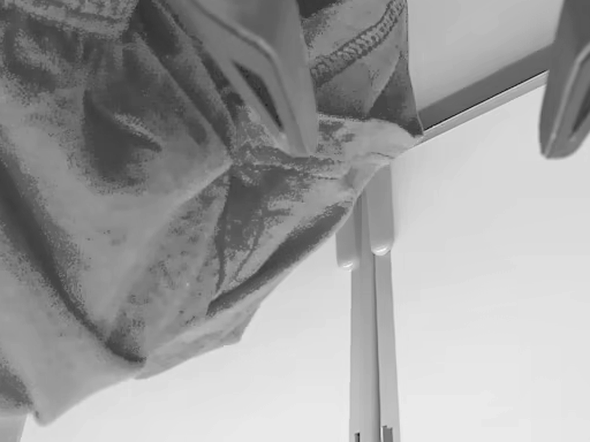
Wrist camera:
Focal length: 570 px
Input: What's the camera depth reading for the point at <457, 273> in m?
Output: 0.683 m
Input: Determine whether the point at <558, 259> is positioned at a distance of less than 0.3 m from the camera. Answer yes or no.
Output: No
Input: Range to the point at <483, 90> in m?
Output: 0.810 m
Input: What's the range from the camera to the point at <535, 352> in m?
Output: 0.571 m
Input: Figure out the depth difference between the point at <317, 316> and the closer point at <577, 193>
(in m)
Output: 0.259 m
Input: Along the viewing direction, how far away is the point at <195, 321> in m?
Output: 0.133 m
